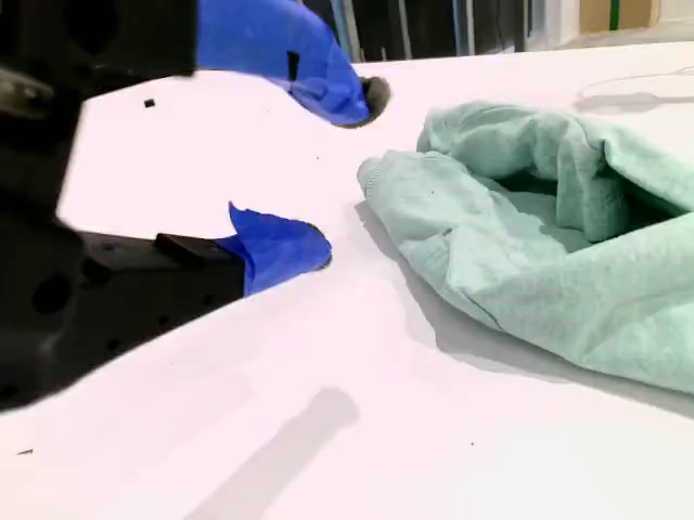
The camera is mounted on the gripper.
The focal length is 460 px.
From the viewpoint of this shot, is point 613,456 under 0.13 metres away?
Options: Yes | No

Yes

Give me the depth of point 116,442.
Options: 0.13 metres | 0.06 metres

0.13 metres

From this vantage point, how far off is point 27,492?
Options: 0.12 metres | 0.02 metres | 0.06 metres | 0.03 metres

0.12 metres

Please report the distance between the lens and point 315,502.
Options: 0.06 metres | 0.10 metres | 0.04 metres

0.10 metres

